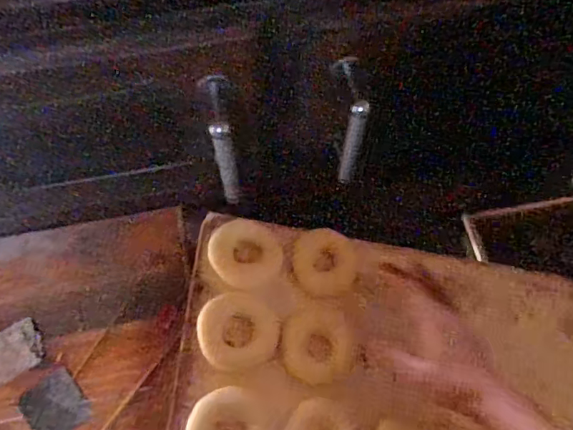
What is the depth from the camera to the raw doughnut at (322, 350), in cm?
59.9
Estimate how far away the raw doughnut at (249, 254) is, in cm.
63.3
